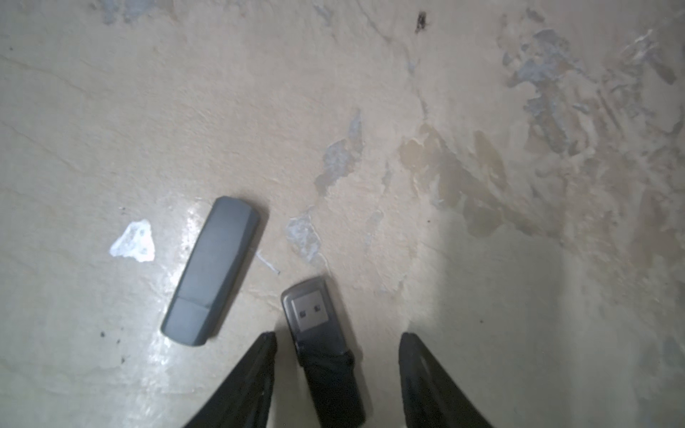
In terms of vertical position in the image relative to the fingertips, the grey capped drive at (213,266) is further up.
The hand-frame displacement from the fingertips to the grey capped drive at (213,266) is 2 inches to the left, 1 inch up and 1 inch forward.
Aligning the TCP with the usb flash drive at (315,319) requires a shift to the left.
